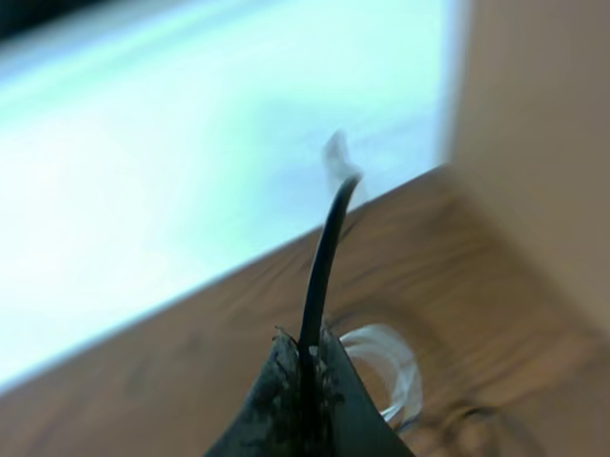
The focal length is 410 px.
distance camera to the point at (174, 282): 58.6 cm
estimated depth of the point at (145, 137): 40.3 cm
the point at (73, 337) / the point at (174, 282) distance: 15.9 cm
